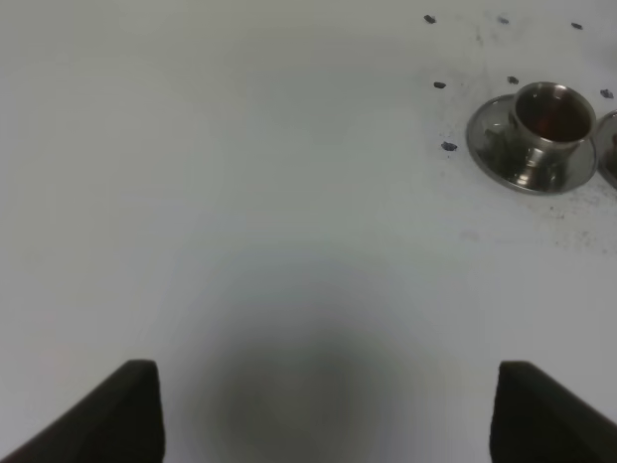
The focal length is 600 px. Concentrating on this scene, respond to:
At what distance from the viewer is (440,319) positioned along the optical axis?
362 millimetres

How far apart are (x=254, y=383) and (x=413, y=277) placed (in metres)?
0.12

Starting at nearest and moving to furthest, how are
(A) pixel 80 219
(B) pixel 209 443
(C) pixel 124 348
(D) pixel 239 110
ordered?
(B) pixel 209 443 < (C) pixel 124 348 < (A) pixel 80 219 < (D) pixel 239 110

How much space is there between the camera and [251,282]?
366 millimetres

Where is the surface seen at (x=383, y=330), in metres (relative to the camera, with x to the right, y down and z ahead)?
(0.044, 0.058, 0.356)

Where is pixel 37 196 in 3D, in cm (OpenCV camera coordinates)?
(-17.3, -2.2, 38.8)

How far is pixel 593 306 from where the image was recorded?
0.37m

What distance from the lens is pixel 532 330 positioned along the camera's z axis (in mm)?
362

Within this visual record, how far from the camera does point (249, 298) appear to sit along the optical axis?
36.1cm

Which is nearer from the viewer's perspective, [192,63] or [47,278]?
[47,278]

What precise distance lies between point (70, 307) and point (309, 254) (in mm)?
143

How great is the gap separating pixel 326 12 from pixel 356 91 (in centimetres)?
9.1

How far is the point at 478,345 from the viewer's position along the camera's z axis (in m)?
0.35

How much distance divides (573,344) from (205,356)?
21.4 cm

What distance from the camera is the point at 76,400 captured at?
1.062 ft

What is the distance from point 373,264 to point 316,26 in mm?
221

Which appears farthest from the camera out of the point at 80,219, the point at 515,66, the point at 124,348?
the point at 515,66

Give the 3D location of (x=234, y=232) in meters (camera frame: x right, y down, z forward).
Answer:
(-0.047, 0.001, 0.383)

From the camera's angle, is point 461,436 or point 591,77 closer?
point 461,436

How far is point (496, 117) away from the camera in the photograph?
1.431 ft

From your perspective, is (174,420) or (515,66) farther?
(515,66)

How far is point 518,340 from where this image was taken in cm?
35.8

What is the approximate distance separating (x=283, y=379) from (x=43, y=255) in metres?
0.16
